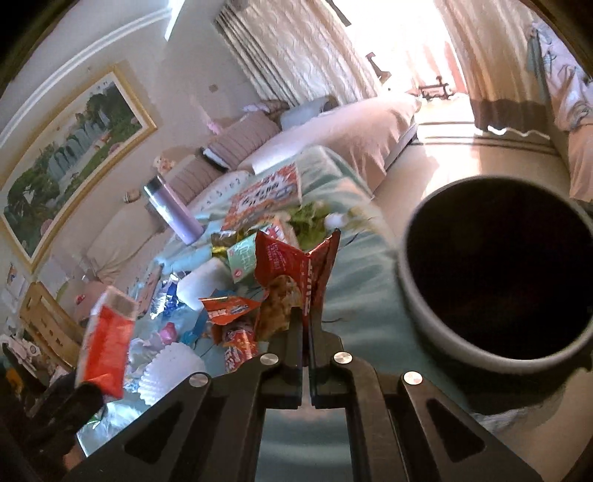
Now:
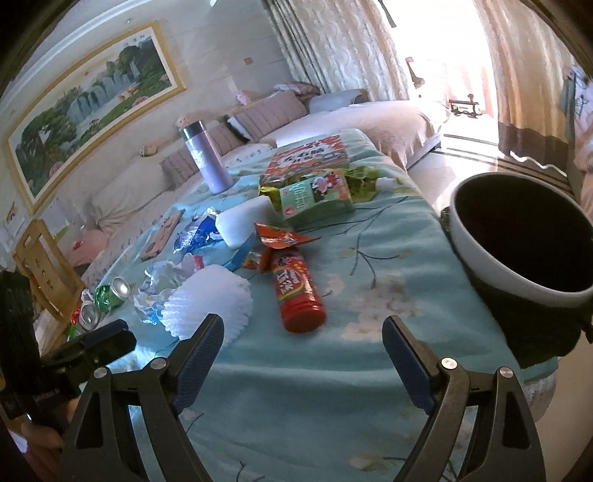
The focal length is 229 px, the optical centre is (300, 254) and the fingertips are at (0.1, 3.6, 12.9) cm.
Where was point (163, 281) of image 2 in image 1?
[137, 358]
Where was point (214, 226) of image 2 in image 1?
[177, 295]
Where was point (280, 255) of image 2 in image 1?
[227, 329]
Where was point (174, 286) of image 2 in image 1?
[148, 361]
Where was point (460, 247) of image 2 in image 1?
[407, 303]
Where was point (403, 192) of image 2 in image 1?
[355, 228]
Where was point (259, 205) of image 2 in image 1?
[211, 269]
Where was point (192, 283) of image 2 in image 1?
[158, 362]
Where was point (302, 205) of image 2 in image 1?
[249, 265]
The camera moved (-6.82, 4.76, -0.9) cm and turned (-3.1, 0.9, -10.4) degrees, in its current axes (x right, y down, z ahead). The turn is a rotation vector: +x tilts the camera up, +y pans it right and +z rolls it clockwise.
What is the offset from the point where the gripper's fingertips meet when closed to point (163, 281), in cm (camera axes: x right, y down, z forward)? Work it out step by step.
Same point in image 1: (137, 358)
Lens distortion: too large to triangulate
Depth by eye ≈ 21.1 cm
Right of the camera ≈ -14.6 cm
Down from the camera ≈ 2.8 cm
From the fingertips = (right, down, depth) - fingertips = (-14.6, 2.8, 21.1) - (0.1, 3.6, 12.9) = (-14.7, -0.8, 8.2) cm
Between the fingers? no
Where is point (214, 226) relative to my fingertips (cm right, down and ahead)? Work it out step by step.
Same point in image 1: (177, 295)
Lens distortion: too large to triangulate
Depth by eye ≈ 32.4 cm
Right of the camera ≈ -12.9 cm
Down from the camera ≈ -4.2 cm
From the fingertips = (right, down, depth) - fingertips = (-12.9, -4.2, 32.4) - (0.1, 3.6, 12.9) = (-13.0, -7.8, 19.5) cm
Between the fingers? no
